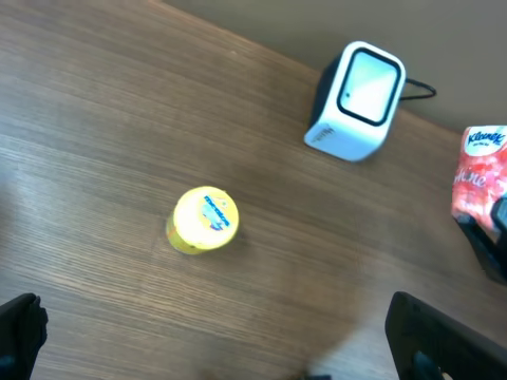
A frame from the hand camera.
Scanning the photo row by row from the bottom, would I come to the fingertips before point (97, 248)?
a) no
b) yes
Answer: b
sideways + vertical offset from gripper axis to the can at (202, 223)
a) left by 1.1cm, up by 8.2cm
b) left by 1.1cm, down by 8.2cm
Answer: b
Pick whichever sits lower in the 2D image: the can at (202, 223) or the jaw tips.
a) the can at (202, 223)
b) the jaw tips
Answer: b
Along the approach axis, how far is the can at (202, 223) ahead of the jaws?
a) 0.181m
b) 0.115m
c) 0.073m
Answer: a
